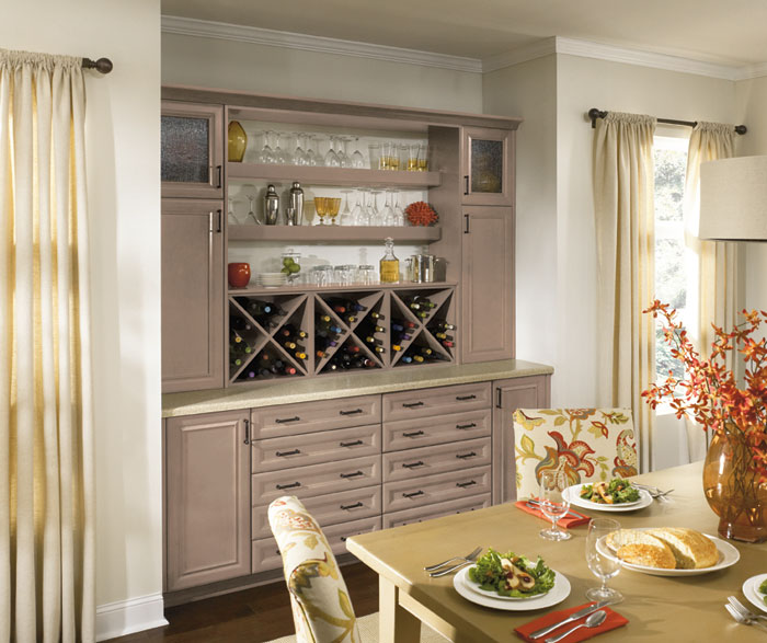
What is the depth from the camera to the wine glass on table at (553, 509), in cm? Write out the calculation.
Edge pixels: (552, 469), (555, 541)
Real size parallel to the image plane ≈ 19.3 cm
Apparent size = √((555 - 552)² + (541 - 469)²) = 72 px
Focal length ≈ 790 px
Distance from the camera = focal length × real size / apparent size = 790 × 19.3 / 72 = 211.8 cm
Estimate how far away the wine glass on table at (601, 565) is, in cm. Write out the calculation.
Edge pixels: (603, 518), (604, 602)
Real size parallel to the image plane ≈ 18.7 cm
Apparent size = √((604 - 603)² + (602 - 518)²) = 84 px
Distance from the camera = focal length × real size / apparent size = 790 × 18.7 / 84 = 175.9 cm
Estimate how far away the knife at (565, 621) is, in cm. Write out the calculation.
Edge pixels: (527, 638), (607, 604)
Real size parallel to the image plane ≈ 18.4 cm
Apparent size = √((607 - 527)² + (638 - 604)²) = 87 px
Distance from the camera = focal length × real size / apparent size = 790 × 18.4 / 87 = 167.1 cm
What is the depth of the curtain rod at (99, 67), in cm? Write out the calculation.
Edge pixels: (81, 66), (113, 66)
Real size parallel to the image plane ≈ 11.5 cm
Apparent size = 113 - 81 = 32 px
Distance from the camera = focal length × real size / apparent size = 790 × 11.5 / 32 = 283.9 cm
